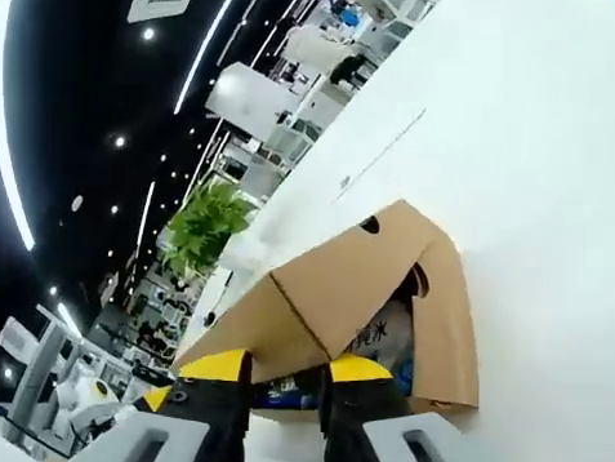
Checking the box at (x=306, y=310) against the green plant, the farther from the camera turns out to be the green plant.
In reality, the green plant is 18.8 cm wide.
